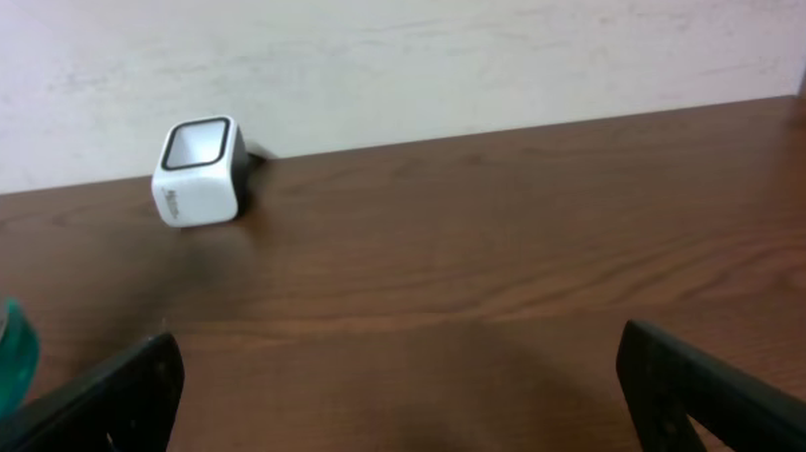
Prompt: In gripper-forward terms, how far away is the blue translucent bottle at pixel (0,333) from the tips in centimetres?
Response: 10.1 cm.

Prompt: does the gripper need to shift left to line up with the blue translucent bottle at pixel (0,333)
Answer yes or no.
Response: Yes.

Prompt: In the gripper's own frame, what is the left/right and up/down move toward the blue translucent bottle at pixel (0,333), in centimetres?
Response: Left by 20.1 cm, down by 7.9 cm.

